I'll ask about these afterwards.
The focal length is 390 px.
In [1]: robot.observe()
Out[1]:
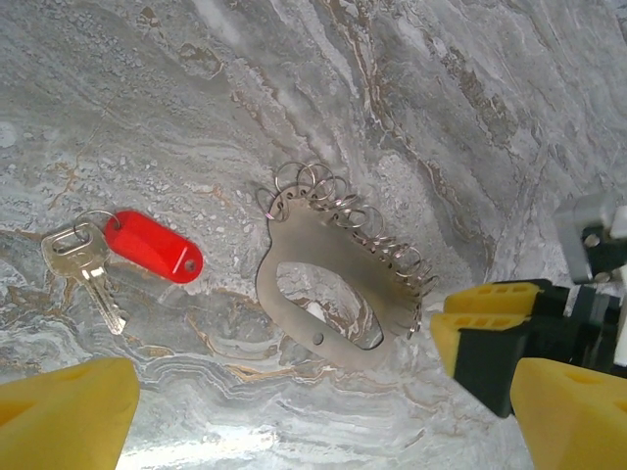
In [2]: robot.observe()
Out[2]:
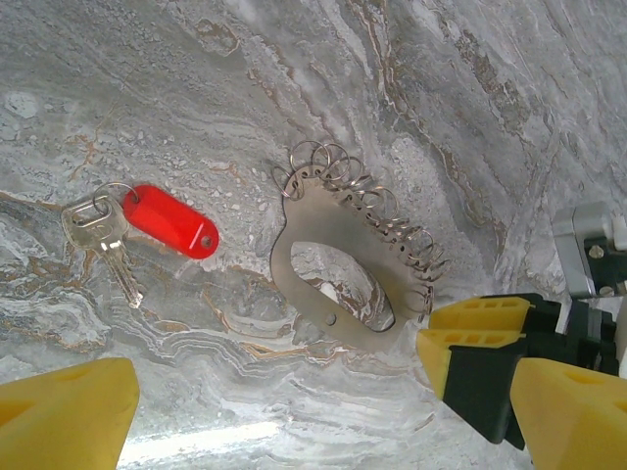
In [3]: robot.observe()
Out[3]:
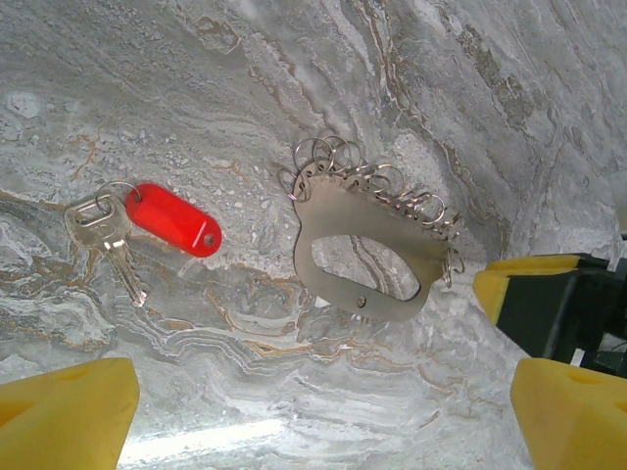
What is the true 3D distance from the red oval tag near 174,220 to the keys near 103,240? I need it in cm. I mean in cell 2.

3.2 centimetres

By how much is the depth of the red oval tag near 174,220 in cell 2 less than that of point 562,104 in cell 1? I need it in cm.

24.5 centimetres

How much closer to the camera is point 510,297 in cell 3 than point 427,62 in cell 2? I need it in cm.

4.3 centimetres

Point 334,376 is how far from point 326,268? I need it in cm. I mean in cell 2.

7.2 centimetres

